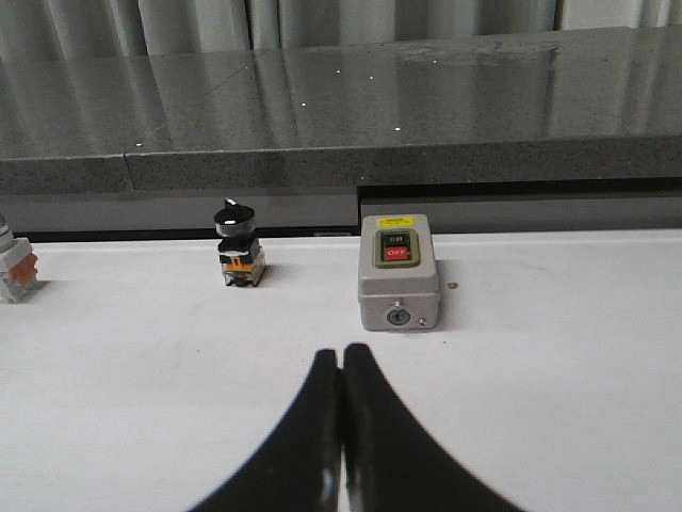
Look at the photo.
Tell me the distance between pixel (440, 144) and pixel (587, 19).
[a] 356 mm
[b] 734 mm
-> [b]
If you stretched a string from pixel (128, 122) straight to pixel (487, 190), how long would it be?
[a] 249 mm
[b] 675 mm
[c] 151 mm
[d] 410 mm
-> [d]
Quick sanity check: pixel (487, 190) more than 200 mm out from the camera?
[a] No
[b] Yes
-> [b]
